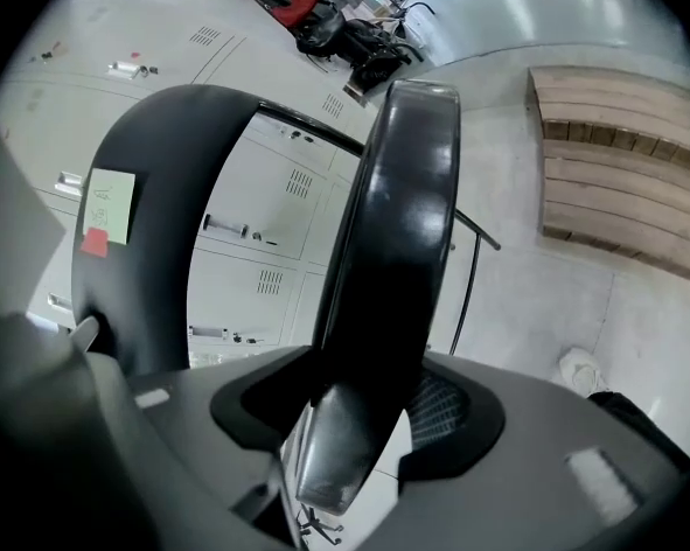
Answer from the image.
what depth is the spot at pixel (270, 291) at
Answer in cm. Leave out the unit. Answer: 49.1
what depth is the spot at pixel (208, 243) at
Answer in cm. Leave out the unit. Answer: 36.4
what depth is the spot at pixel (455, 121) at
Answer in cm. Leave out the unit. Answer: 7.1
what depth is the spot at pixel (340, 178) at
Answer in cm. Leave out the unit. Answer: 51.2
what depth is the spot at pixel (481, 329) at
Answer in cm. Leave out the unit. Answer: 52.7
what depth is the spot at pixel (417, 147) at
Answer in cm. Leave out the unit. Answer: 7.2
